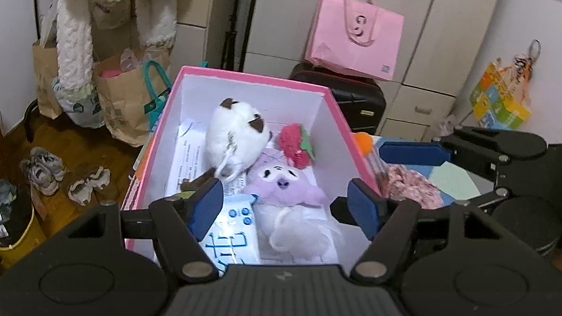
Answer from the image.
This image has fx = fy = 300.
### Is the white plush at [238, 134]'s width bigger than 30 mm? Write 1 for yes and 0 for no.
1

### What's the depth of the purple plush at [282, 185] in this frame?
about 330 mm

